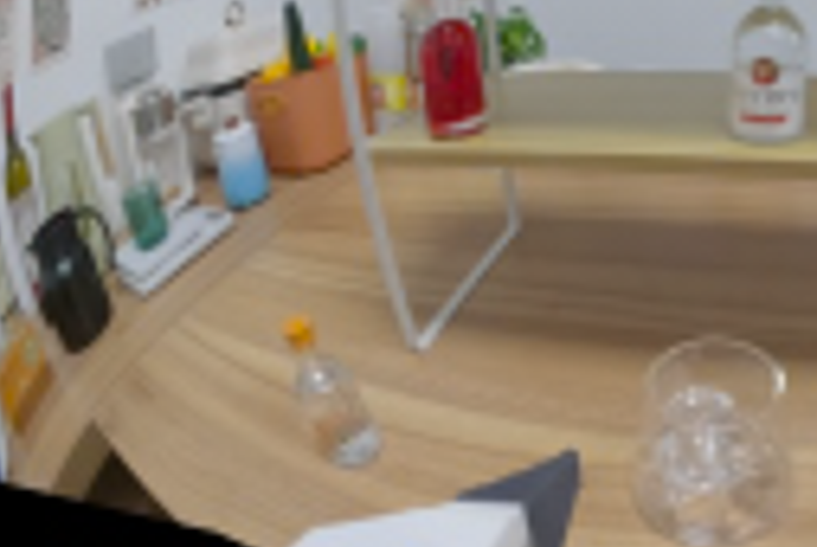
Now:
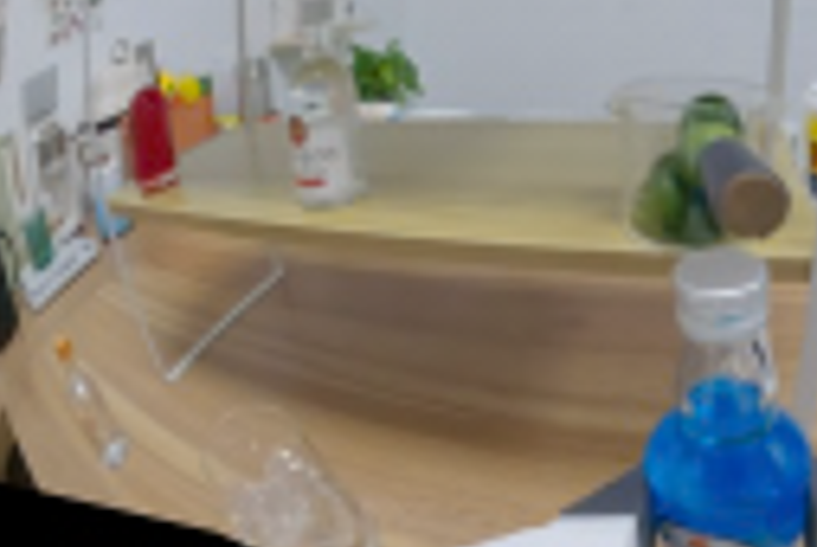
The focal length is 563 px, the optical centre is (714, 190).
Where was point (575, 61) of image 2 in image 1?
[686, 28]
